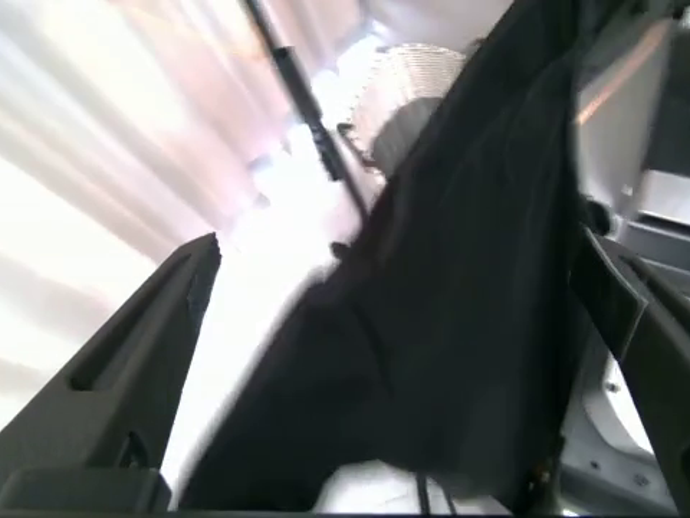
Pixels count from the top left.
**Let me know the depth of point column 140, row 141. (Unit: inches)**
About 44.8 inches.

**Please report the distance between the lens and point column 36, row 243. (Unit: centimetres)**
About 100.4 centimetres.

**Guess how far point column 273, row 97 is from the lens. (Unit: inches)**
About 58.5 inches.

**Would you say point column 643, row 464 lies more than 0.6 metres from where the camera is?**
No.

